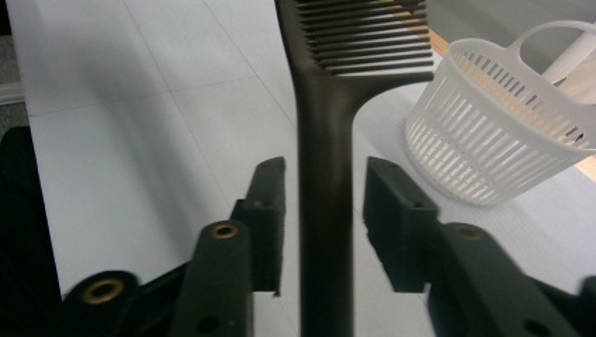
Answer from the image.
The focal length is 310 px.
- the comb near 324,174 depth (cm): 9
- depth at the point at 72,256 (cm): 18
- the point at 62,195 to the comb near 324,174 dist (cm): 20
